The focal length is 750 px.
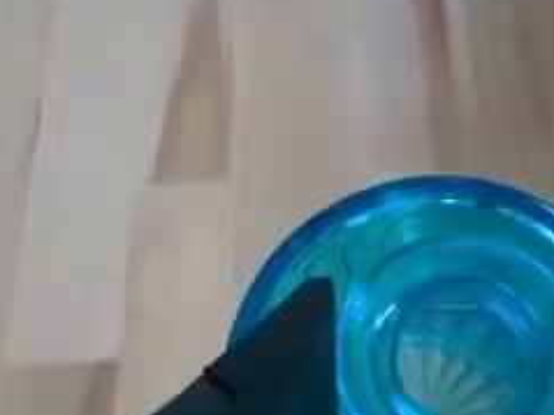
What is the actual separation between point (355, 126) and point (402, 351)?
209mm

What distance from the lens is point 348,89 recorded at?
0.316 meters

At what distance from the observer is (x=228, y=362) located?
3.13 inches

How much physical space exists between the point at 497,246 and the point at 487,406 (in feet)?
0.078

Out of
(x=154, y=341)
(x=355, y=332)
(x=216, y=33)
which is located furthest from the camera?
(x=216, y=33)

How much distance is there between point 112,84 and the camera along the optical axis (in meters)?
0.337

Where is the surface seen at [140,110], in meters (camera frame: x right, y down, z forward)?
(-0.056, -0.041, 0.329)

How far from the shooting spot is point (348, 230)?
0.119m

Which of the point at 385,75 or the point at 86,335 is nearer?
the point at 86,335

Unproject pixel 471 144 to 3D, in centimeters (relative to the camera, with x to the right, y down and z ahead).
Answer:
(7.8, -2.5, 29.6)

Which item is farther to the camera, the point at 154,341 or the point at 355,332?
the point at 154,341

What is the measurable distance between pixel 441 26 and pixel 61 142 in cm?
16.8

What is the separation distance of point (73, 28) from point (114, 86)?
4.0cm

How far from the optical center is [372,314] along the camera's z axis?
11.0cm

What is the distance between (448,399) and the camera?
0.103 m

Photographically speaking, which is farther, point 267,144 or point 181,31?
point 181,31

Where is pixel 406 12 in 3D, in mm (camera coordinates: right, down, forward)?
(58, -86, 327)

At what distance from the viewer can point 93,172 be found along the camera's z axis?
32.0cm

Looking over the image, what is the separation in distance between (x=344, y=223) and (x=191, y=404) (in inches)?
2.13

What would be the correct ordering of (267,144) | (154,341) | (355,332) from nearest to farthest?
(355,332)
(154,341)
(267,144)

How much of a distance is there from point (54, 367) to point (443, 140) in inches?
6.69

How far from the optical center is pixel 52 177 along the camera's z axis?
1.058 feet

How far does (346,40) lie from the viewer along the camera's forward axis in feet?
1.070
